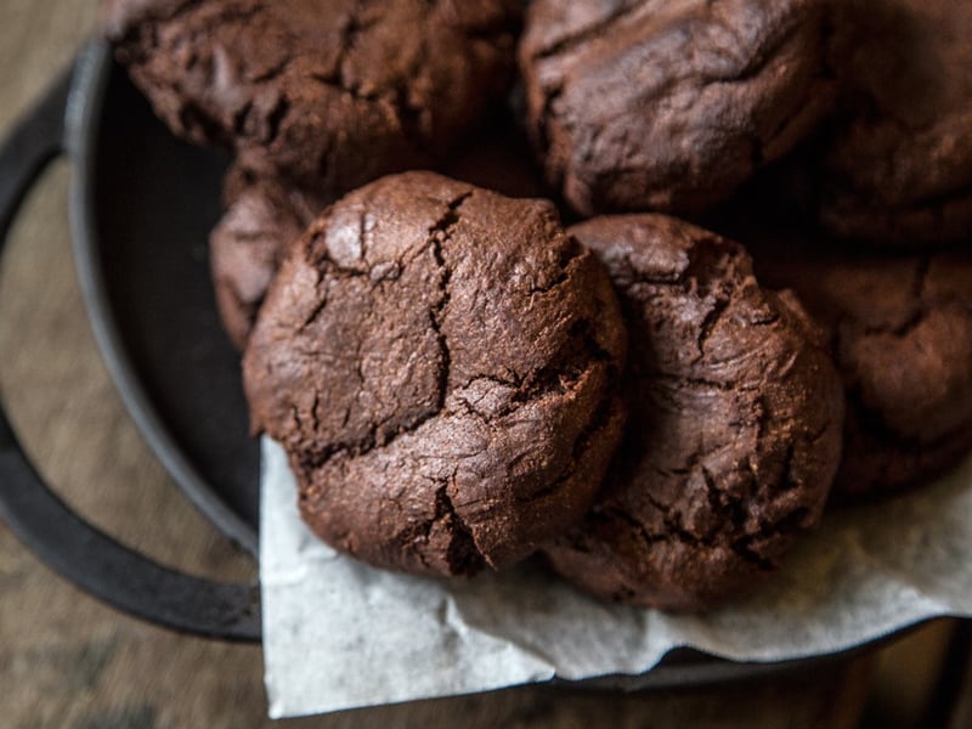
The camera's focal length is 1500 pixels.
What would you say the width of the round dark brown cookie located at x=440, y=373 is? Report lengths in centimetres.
7.8 cm wide.
